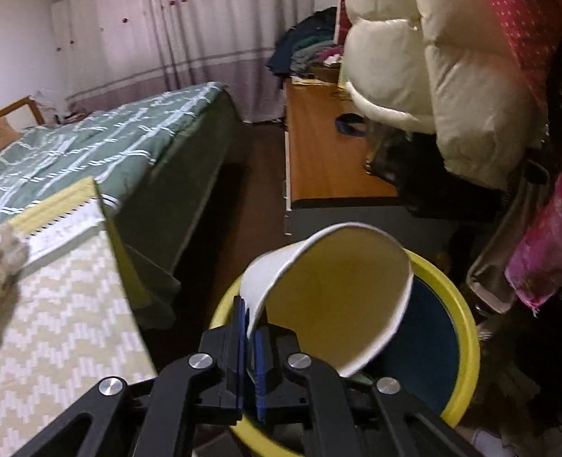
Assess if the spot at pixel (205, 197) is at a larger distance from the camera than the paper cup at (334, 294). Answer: yes
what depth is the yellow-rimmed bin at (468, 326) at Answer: around 7.9 inches
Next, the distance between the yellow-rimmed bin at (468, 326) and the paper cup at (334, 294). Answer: around 6.1 inches
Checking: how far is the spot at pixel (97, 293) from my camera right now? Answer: around 7.8 inches
